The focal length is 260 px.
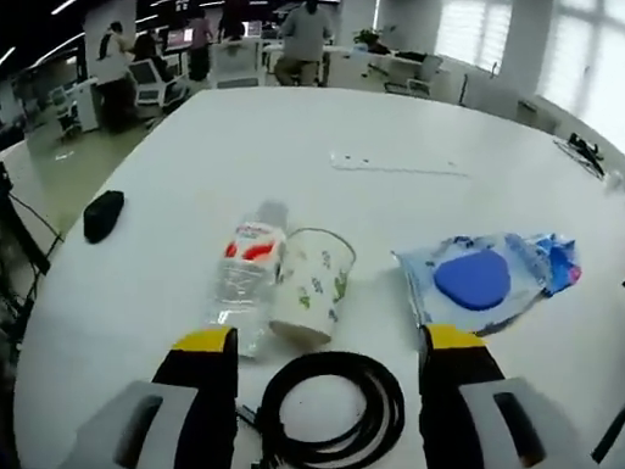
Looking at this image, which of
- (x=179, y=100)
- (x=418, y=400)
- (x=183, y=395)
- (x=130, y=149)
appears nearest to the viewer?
(x=183, y=395)

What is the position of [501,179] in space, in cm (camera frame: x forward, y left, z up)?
(45.1, -41.8, 11.5)

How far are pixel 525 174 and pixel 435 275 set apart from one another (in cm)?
51.5

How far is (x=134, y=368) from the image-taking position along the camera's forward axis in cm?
17.7

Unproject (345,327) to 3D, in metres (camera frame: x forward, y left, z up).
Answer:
(0.229, -0.030, -0.087)

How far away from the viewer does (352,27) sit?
4.17 metres

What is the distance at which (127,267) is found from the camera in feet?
0.84

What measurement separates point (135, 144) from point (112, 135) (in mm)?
742

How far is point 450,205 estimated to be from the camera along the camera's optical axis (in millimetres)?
370

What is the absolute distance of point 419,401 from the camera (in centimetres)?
17.4

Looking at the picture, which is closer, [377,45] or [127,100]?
[127,100]

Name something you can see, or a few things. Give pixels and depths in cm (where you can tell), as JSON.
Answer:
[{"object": "blue pouch", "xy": [484, 279], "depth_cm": 24.9}, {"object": "tipped cup", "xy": [314, 284], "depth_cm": 19.0}, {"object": "bottle", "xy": [247, 272], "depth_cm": 20.4}, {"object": "table", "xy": [441, 121], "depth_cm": 68.9}, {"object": "cable", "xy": [331, 412]}, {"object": "black case", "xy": [101, 216]}]

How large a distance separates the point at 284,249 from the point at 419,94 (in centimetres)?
297.7

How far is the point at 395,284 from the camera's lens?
0.868ft

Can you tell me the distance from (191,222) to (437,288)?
0.31 metres

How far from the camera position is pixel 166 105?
2118mm

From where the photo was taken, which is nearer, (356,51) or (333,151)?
(333,151)

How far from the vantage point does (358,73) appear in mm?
2660
